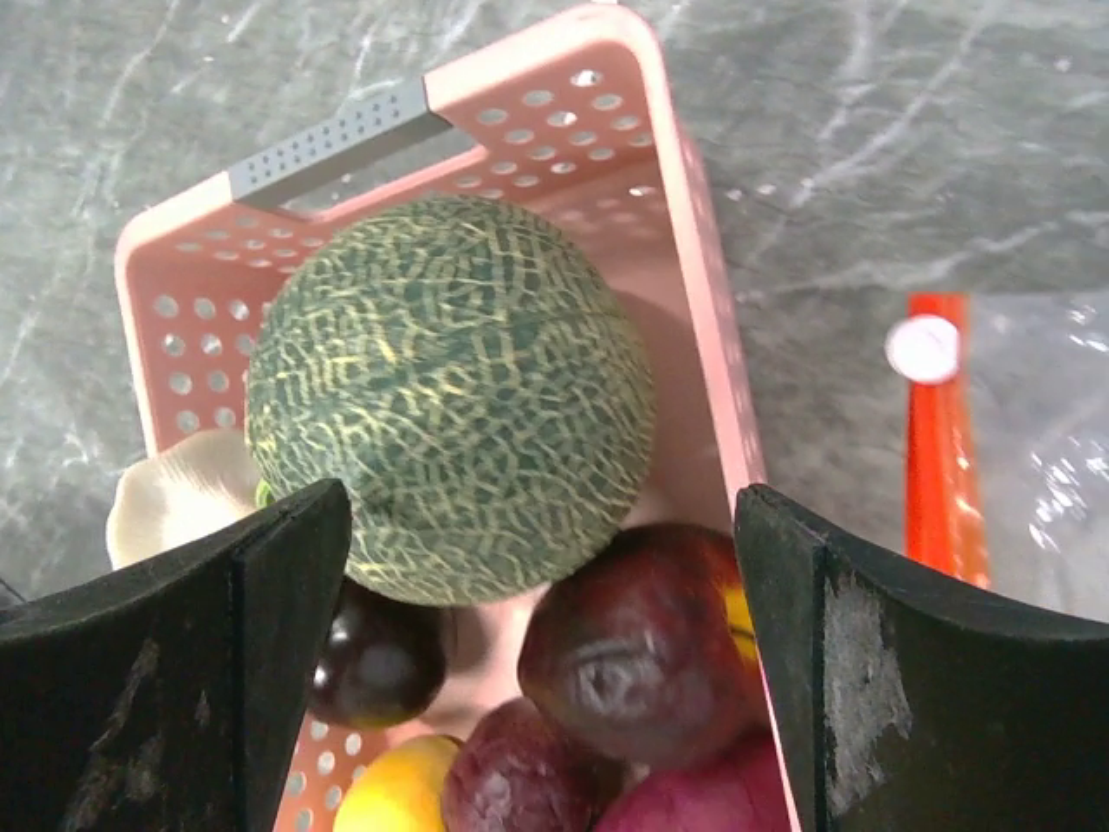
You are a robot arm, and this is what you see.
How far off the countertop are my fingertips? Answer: 0.11 meters
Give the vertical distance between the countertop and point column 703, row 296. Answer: 0.08 meters
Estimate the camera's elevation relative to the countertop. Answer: 0.24 meters
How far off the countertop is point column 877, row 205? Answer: 0.00 meters
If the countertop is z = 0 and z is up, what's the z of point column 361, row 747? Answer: 0.03 meters
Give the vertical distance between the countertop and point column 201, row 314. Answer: 0.06 meters
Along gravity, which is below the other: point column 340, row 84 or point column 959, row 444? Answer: Point column 340, row 84
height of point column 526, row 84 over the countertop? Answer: 0.08 meters
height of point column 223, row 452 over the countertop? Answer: 0.09 meters
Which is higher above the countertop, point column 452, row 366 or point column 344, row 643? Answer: Point column 452, row 366
